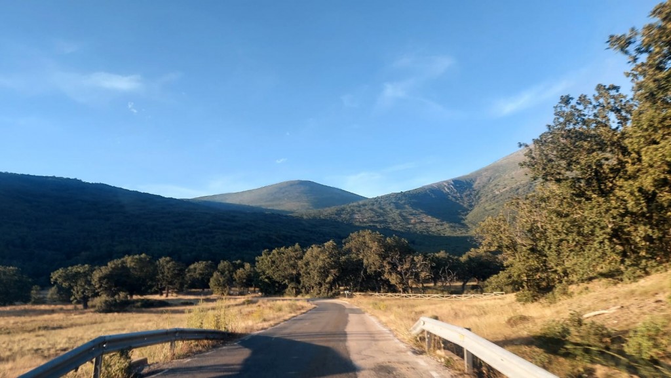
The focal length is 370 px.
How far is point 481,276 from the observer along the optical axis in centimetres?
7581

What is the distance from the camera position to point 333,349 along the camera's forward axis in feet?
32.4

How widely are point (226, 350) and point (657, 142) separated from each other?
1402 centimetres

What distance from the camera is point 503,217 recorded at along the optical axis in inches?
896

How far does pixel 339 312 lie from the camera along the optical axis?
27.2m

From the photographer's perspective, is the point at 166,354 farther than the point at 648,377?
Yes

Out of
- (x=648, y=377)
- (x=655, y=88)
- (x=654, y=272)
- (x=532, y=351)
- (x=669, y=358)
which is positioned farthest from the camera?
(x=654, y=272)

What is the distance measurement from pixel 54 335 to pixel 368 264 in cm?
5547

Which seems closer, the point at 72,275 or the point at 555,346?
the point at 555,346

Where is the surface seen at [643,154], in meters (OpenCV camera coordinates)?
(9.52, -1.05, 11.35)

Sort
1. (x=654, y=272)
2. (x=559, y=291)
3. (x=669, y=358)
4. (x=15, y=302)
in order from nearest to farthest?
(x=669, y=358) → (x=654, y=272) → (x=559, y=291) → (x=15, y=302)

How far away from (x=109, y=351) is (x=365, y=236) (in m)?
74.6

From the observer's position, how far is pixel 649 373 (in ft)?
18.2

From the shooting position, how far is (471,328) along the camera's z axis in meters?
13.1

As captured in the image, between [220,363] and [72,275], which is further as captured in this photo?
[72,275]

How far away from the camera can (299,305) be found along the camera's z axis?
119 ft

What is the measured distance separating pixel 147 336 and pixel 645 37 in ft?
51.8

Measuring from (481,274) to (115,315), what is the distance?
6423 cm

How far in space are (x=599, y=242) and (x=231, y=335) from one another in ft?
45.3

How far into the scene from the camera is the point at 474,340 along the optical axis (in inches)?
238

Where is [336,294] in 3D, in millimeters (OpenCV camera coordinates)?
(201, 21579, 75188)

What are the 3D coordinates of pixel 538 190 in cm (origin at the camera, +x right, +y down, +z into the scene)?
(1020, 10, 1848)

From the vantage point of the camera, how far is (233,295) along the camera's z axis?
79.9 m
